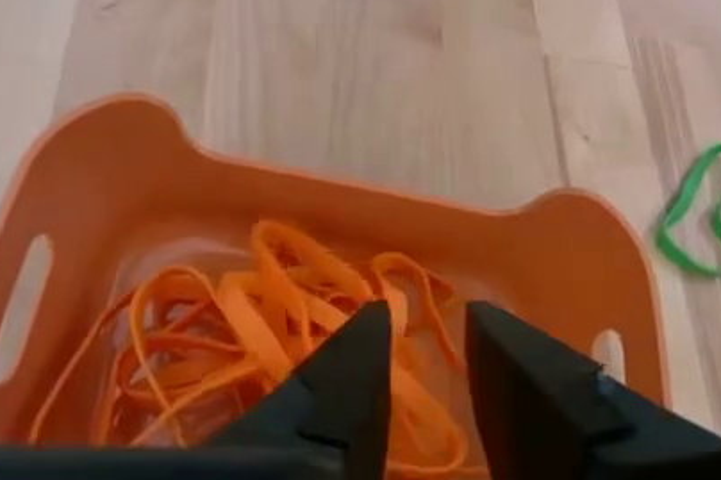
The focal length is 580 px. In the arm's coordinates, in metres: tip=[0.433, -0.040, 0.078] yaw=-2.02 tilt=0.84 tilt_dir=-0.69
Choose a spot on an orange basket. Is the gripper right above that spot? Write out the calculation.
Orange basket: at (132, 202)
Where the gripper would land: (346, 408)
Error right in the image ≈ -0.067 m
Error up in the image ≈ 0.049 m
Image right, in the arm's axes = (cos(yaw), sin(yaw)) = (cos(-2.02), sin(-2.02)) = (-0.434, -0.901)
Image up, in the arm's axes = (-sin(yaw), cos(yaw)) = (0.901, -0.434)
Move = error right × image right + error up × image up = -0.067 × (-0.434, -0.901) + 0.049 × (0.901, -0.434) = (0.073, 0.039) m
Goal = tip + move = (0.433, -0.040) + (0.073, 0.039) = (0.506, -0.001) m
Length of the move = √(0.073² + 0.039²) = 0.083 m
Lined up (within 0.02 m)? 0.083 ≥ 0.02, so no
